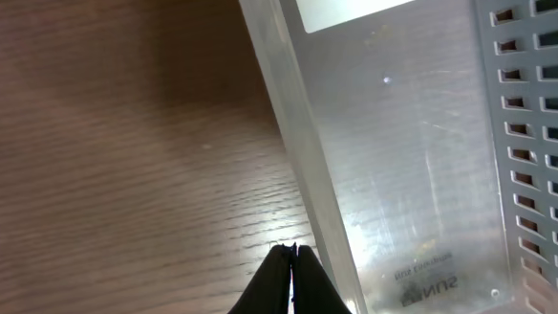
Input: How far is the point at x=257, y=19 from me, looking through this camera?
A) 140 millimeters B) 246 millimeters
Output: A)
Input: Do you think the point at x=540, y=195 or the point at x=539, y=40 is closer to the camera?
A) the point at x=539, y=40 B) the point at x=540, y=195
Output: A)
Input: Pick the farther one: the point at x=432, y=186 or the point at x=129, y=64.
A) the point at x=129, y=64 B) the point at x=432, y=186
Output: B)
Input: Let me know the depth of the point at x=144, y=132.
A) 147 millimeters B) 316 millimeters C) 681 millimeters
Output: A)
Input: Compute the depth of the point at x=346, y=194 in camera coordinates.
A) 456 millimeters B) 769 millimeters C) 271 millimeters D) 161 millimeters
Output: D)
